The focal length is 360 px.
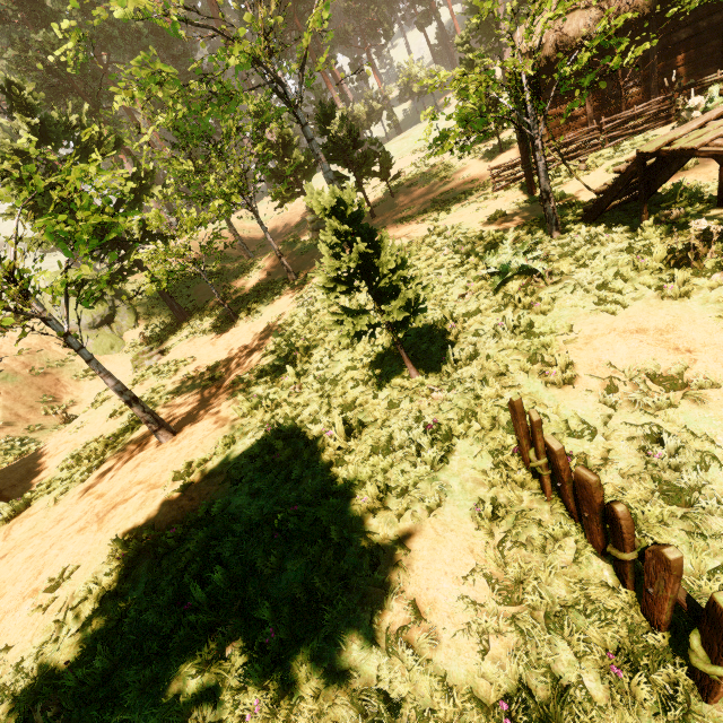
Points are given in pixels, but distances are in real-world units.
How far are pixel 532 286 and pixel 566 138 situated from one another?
33.3 ft

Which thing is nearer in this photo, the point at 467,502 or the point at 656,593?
the point at 656,593

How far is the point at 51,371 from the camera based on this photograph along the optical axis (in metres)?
18.3

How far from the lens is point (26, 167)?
764 centimetres

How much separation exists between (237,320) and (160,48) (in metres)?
47.2

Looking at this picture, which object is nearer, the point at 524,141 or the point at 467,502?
the point at 467,502

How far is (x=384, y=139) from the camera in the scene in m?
63.8

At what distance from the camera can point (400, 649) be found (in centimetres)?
340

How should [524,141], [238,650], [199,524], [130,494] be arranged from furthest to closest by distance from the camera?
1. [524,141]
2. [130,494]
3. [199,524]
4. [238,650]

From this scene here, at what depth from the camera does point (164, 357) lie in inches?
613

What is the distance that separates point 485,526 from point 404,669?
5.21 ft

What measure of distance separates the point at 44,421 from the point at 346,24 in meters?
60.5

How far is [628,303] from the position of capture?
18.4 feet

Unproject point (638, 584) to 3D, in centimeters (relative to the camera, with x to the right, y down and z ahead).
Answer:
(251, 202, 328)

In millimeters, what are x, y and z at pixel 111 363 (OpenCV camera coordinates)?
(-13682, 93, 19766)

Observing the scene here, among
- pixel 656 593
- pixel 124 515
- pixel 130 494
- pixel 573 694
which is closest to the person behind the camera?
pixel 656 593

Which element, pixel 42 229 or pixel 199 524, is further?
pixel 42 229

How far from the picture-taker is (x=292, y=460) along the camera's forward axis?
6051 mm

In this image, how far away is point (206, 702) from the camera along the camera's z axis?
140 inches

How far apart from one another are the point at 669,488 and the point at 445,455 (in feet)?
7.87

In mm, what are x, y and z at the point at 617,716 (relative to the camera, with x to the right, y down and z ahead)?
(1966, 2730, 2777)

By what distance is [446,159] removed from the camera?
25.0 m

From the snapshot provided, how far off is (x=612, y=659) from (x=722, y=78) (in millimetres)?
16127
